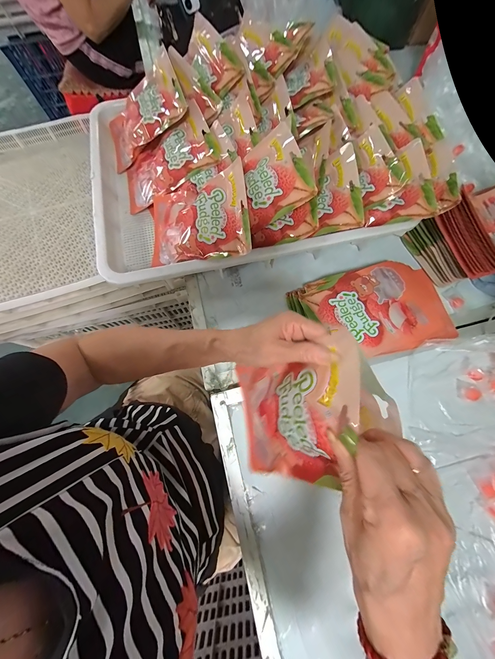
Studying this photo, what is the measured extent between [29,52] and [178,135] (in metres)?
1.520

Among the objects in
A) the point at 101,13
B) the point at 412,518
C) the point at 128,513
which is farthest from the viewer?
the point at 101,13

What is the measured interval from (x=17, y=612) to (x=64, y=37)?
137.5 centimetres

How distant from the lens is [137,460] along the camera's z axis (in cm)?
26.3

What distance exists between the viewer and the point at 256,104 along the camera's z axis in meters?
0.464

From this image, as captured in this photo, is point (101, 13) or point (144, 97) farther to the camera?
point (101, 13)

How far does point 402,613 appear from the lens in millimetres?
131

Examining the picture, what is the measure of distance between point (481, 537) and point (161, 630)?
493 millimetres

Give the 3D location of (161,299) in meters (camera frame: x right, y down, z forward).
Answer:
(-0.253, -0.089, 0.688)

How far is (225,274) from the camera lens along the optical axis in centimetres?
49.1

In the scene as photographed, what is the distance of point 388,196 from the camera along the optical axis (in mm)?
406

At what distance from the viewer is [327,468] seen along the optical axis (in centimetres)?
22.3

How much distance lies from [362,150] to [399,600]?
0.598m

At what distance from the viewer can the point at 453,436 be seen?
0.408 m

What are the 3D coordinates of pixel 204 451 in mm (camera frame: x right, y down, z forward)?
(-75, 213, 409)

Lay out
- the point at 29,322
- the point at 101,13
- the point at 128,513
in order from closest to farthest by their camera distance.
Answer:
the point at 128,513, the point at 29,322, the point at 101,13

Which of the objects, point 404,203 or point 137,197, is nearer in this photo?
point 404,203

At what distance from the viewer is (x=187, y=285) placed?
483 millimetres

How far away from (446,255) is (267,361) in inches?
18.08

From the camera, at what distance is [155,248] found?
0.472 metres

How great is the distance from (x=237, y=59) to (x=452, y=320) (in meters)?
0.660

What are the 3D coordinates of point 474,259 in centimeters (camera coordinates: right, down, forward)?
(40.7, -12.6, 41.9)
